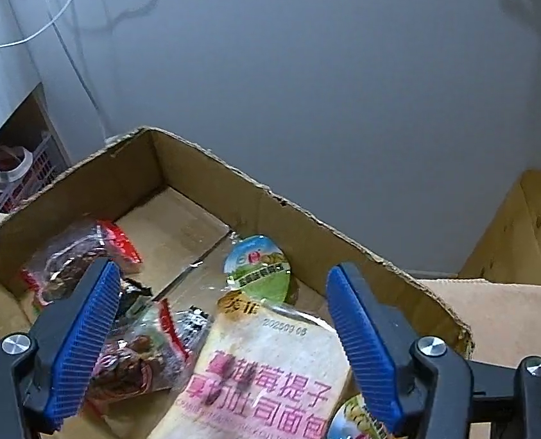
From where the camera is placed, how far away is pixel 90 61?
615mm

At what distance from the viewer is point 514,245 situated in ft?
2.182

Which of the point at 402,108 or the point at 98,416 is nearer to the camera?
the point at 98,416

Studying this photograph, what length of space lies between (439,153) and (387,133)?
4.35 inches

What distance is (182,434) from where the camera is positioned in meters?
0.173

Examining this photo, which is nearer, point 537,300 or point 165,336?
point 165,336

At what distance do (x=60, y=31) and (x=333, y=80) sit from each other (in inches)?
18.96

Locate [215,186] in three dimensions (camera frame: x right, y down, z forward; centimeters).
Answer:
(-3.7, -2.2, 26.5)

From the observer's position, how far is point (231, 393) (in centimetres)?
18.4

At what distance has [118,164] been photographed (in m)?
0.270

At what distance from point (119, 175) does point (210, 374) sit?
16.3cm

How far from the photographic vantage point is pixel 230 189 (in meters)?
0.257

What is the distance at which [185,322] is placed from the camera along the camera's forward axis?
0.786ft

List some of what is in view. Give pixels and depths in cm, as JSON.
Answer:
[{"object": "bagged toast bread", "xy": [257, 409], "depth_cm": 17.8}, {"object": "foil-lidded jelly cups", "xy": [260, 271], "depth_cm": 24.4}]

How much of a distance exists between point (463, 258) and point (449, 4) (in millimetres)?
645

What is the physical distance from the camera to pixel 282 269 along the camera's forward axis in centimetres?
24.5

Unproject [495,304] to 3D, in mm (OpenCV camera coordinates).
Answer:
(162, 66, 248)

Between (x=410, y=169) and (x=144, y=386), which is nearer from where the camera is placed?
(x=144, y=386)
